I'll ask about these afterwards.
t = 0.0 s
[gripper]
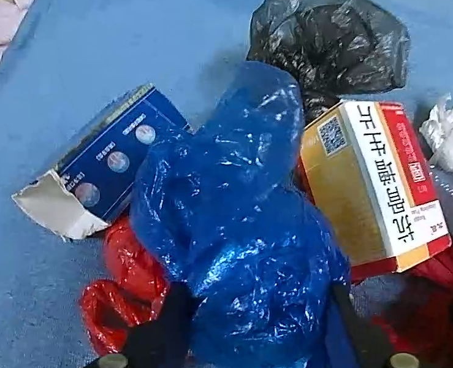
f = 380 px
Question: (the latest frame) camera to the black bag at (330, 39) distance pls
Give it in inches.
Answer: about 7.9 inches

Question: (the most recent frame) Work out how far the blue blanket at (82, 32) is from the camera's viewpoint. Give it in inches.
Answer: about 13.5 inches

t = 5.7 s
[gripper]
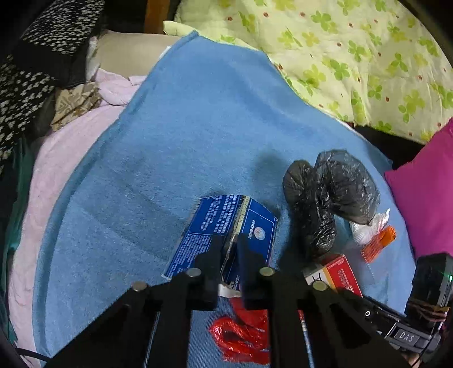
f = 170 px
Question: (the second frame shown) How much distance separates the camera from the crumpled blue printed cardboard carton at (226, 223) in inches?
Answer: about 5.1 inches

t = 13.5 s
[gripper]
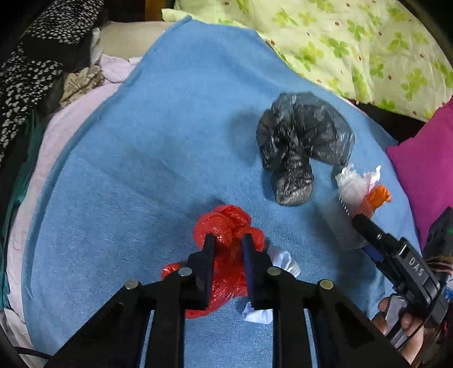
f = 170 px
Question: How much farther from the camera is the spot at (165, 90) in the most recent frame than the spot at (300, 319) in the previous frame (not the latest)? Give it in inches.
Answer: 7.7 inches

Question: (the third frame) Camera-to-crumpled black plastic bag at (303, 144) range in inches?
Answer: about 6.6 inches

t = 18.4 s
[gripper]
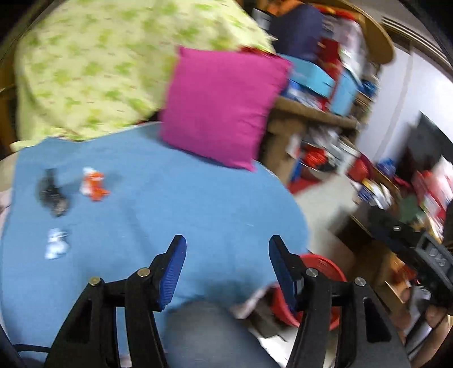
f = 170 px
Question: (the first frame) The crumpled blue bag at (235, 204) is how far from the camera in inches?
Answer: about 5.0 inches

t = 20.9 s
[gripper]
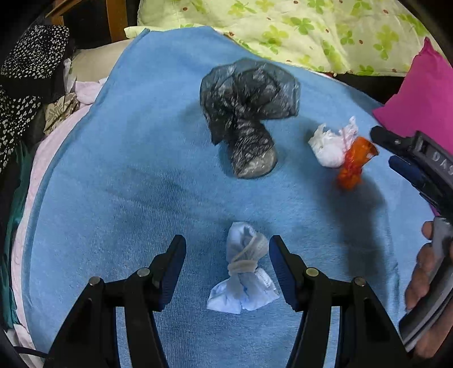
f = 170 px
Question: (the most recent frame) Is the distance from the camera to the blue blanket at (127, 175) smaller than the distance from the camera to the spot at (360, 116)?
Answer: yes

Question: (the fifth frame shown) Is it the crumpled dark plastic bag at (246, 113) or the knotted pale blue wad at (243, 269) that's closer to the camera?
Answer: the knotted pale blue wad

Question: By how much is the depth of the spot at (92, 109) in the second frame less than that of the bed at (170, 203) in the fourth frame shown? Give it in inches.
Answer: 6.5 inches

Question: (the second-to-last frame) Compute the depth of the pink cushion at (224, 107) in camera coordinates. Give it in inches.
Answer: about 16.9 inches

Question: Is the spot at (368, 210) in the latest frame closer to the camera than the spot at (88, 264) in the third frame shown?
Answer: no

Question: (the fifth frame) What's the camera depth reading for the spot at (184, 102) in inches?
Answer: about 9.5 inches

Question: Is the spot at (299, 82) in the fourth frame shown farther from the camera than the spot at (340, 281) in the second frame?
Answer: yes

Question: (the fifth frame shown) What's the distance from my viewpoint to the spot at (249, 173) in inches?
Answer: about 6.9 inches

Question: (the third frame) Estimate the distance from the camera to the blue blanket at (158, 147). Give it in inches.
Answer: about 7.7 inches

